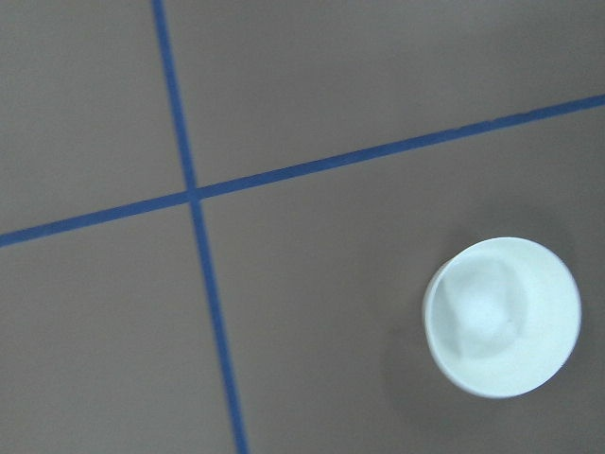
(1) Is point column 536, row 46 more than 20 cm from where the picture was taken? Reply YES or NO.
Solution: YES
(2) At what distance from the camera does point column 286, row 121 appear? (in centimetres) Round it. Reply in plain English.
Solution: The distance from the camera to point column 286, row 121 is 38 cm.
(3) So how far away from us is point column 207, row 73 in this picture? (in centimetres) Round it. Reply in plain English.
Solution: The range from the camera to point column 207, row 73 is 38 cm.
